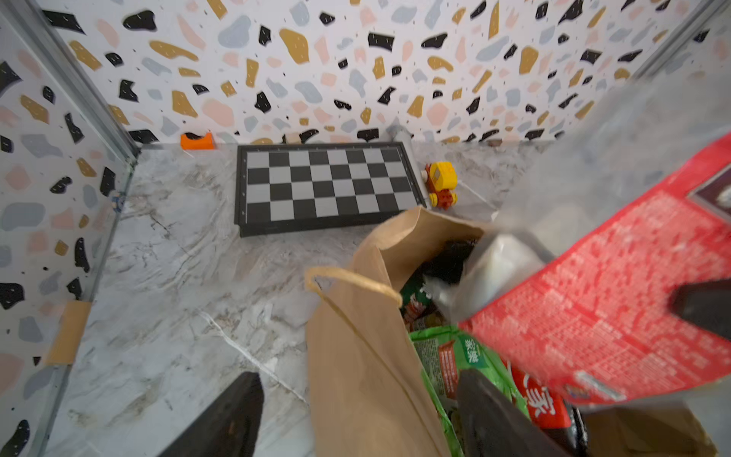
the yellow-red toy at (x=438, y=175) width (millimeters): 63
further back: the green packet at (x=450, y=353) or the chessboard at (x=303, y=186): chessboard
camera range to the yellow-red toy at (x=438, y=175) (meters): 0.535
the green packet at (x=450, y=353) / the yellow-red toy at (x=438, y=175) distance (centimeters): 37.5
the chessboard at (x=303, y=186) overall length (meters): 0.352
